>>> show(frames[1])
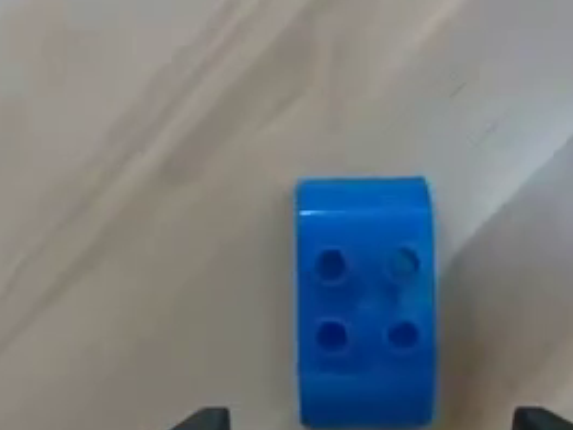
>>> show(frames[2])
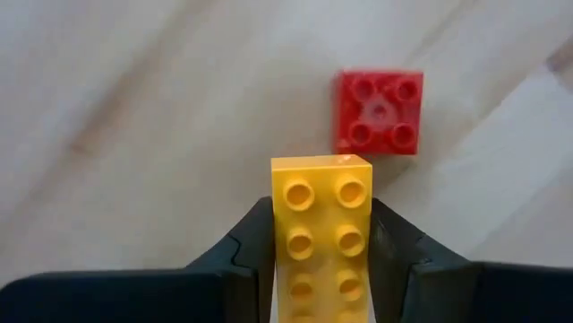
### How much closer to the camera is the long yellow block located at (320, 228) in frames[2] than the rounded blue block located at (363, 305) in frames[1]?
7.2 cm

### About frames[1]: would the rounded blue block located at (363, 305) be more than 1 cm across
Yes

